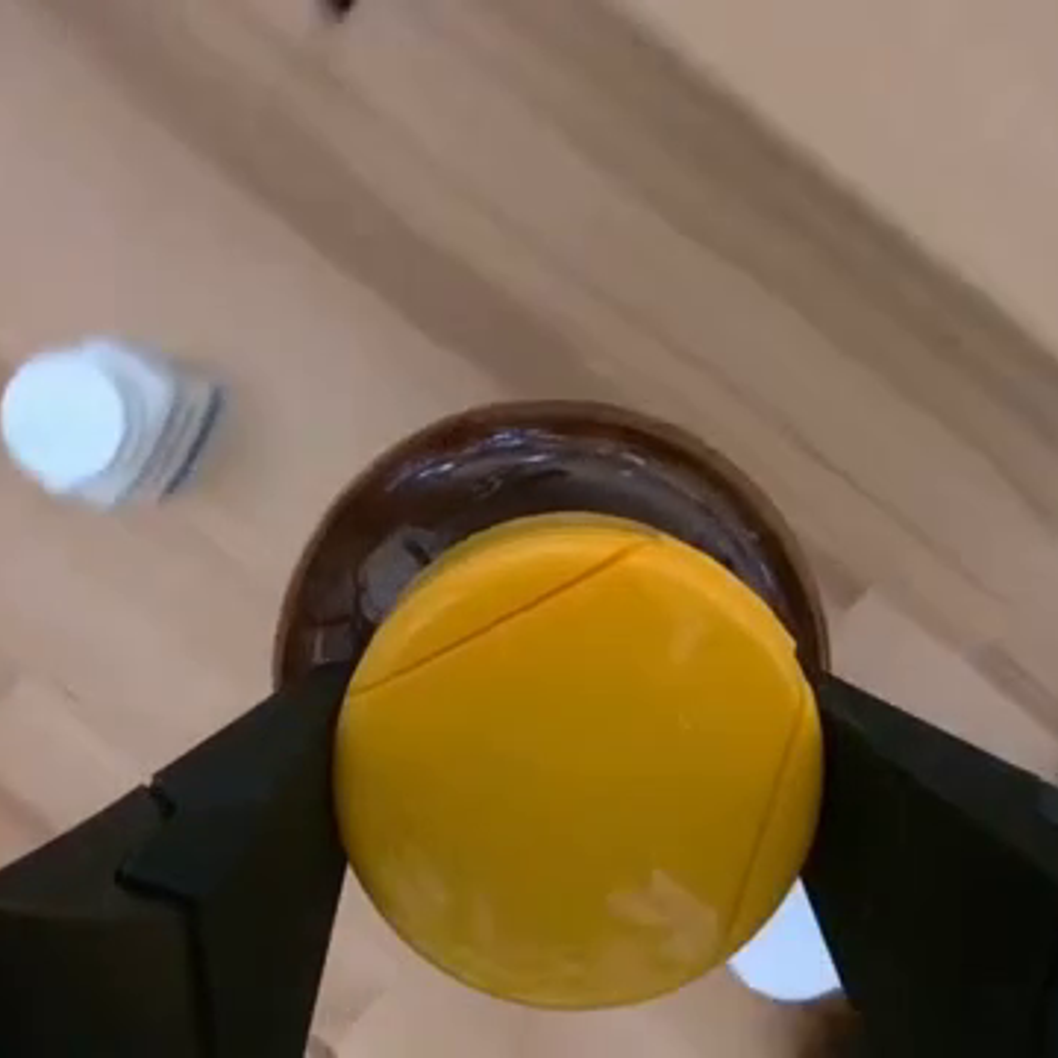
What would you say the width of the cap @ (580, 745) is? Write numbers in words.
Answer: four centimetres
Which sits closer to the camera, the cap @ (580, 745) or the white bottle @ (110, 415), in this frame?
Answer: the cap
